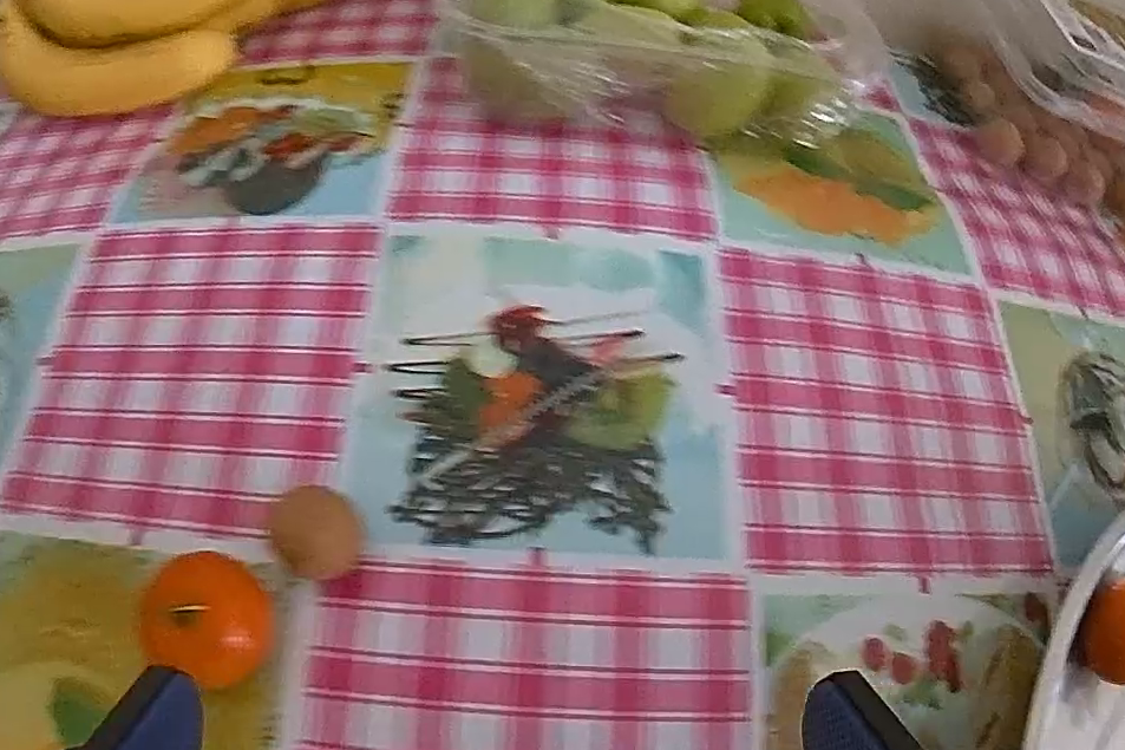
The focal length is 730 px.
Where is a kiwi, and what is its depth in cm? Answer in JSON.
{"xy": [314, 530], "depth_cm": 18.8}
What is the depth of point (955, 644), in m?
0.190
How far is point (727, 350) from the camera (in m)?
0.235
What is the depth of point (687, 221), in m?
0.259
